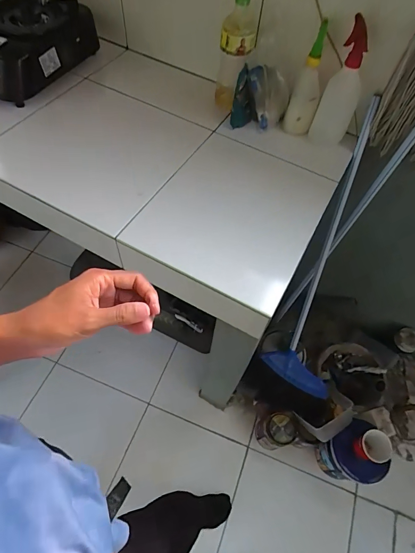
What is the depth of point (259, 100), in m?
0.809
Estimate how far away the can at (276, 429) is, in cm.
120.7
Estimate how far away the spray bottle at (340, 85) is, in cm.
76.7
